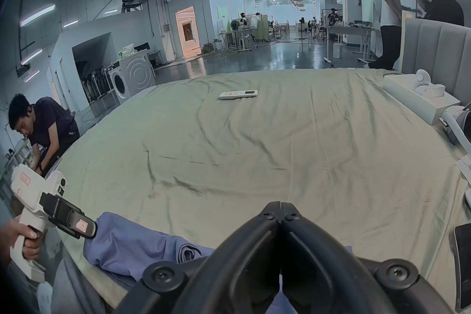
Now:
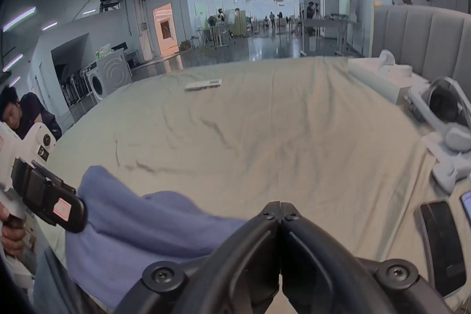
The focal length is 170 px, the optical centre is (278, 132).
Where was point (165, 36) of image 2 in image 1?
[188, 38]
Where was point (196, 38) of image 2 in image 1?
[218, 41]
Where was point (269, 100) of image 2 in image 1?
[312, 116]
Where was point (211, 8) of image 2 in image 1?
[233, 12]
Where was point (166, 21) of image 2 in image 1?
[188, 24]
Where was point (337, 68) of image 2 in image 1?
[372, 83]
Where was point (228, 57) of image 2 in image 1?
[251, 61]
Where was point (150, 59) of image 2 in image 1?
[172, 60]
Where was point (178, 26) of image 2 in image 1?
[201, 28]
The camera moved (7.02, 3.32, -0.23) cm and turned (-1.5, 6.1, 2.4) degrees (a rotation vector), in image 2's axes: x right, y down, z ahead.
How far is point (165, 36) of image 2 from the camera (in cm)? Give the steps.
Same point in image 1: (188, 38)
Lens distortion: too large to triangulate
Estimated depth ~ 545.4 cm
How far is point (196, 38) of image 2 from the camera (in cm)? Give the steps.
Same point in image 1: (218, 41)
Lens distortion: too large to triangulate
Estimated depth ~ 538.9 cm
